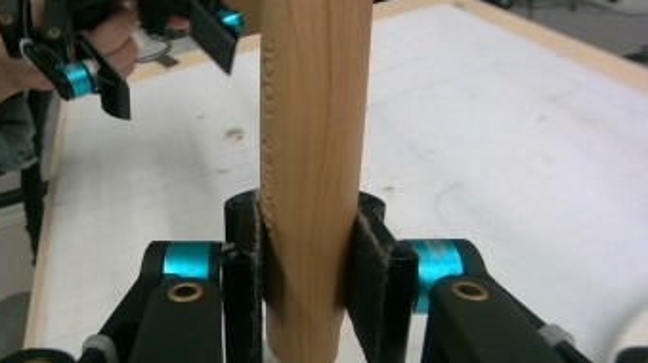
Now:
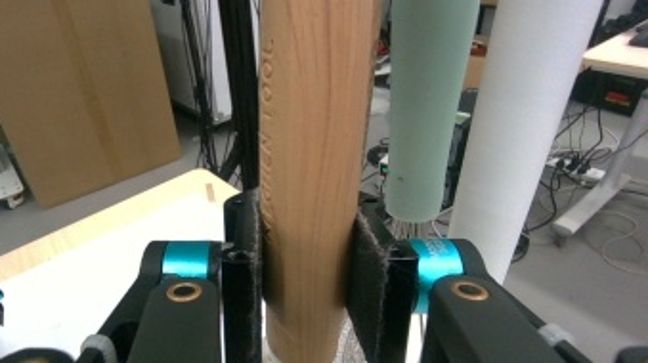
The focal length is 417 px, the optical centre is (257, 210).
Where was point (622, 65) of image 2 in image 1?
out of view
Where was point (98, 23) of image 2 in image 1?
out of view
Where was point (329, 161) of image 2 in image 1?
moved
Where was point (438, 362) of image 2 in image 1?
on the gripper
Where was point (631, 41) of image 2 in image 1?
out of view
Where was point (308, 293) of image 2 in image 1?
moved
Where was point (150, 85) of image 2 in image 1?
out of view
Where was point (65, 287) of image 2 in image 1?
hidden
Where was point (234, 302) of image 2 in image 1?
on the gripper
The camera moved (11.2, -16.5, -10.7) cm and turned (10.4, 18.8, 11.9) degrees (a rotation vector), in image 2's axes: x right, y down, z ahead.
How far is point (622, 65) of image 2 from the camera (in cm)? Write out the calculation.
In image 1: out of view, so can't triangulate
Estimated depth ≈ 108.9 cm
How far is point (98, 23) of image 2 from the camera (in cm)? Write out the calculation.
In image 1: out of view, so can't triangulate
Estimated depth ≈ 172.4 cm
